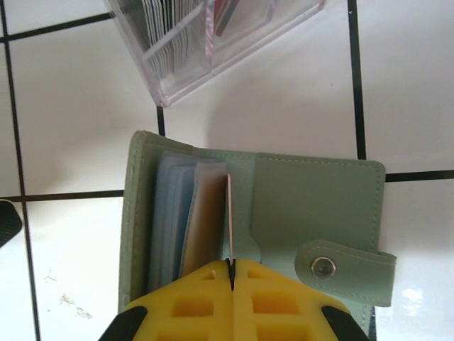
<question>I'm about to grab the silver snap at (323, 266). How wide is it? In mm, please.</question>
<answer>Around 10 mm</answer>
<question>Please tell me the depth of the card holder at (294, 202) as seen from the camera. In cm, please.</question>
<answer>Around 12.7 cm</answer>
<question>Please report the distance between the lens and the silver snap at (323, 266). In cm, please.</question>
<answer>Around 11.8 cm</answer>
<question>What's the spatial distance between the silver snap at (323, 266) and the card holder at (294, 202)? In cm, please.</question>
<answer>Around 3.0 cm</answer>
